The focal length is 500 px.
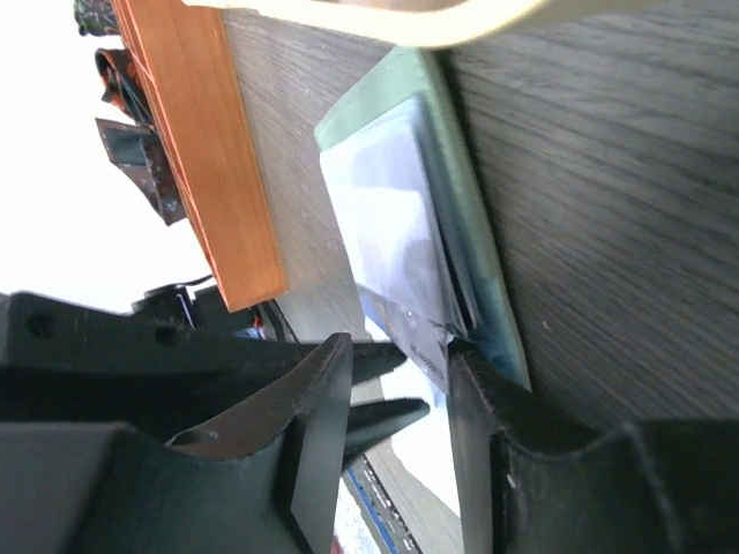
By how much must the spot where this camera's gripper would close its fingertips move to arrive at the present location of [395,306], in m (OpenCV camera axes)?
(0.001, -0.010, 0.018)

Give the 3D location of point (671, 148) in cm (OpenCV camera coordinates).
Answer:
(4.4, -1.9, 6.9)

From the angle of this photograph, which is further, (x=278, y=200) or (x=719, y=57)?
(x=278, y=200)

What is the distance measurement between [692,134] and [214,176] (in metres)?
0.319

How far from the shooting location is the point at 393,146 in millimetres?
131

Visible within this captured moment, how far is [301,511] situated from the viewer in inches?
3.26

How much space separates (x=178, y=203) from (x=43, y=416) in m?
0.418

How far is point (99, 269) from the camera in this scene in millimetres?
810

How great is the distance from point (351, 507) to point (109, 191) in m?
0.575

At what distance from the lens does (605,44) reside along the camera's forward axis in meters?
0.073

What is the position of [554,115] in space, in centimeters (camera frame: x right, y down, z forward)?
(3.3, -2.9, 8.8)

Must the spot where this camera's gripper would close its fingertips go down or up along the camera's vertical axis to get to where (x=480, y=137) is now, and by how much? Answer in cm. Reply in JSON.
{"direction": "up", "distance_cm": 5.1}

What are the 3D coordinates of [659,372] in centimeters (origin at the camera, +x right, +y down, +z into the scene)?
(5.1, 1.7, 8.4)

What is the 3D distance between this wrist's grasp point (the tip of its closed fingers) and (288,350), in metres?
0.039

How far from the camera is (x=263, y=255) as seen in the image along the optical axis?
1.272 feet

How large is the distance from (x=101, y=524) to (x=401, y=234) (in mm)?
114

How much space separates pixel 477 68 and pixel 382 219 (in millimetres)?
59

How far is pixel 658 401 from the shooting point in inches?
3.38

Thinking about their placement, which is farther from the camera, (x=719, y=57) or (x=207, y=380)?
(x=207, y=380)

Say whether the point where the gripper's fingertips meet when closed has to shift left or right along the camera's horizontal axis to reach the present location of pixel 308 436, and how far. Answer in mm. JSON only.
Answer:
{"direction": "left", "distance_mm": 19}

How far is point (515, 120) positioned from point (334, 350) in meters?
0.068

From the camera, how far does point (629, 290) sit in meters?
0.084

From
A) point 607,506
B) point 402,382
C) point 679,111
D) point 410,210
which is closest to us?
point 607,506

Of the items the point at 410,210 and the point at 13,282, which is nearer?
the point at 410,210

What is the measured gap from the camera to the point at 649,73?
68mm

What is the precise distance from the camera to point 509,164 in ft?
0.341

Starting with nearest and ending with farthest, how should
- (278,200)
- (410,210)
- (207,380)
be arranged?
(410,210), (207,380), (278,200)
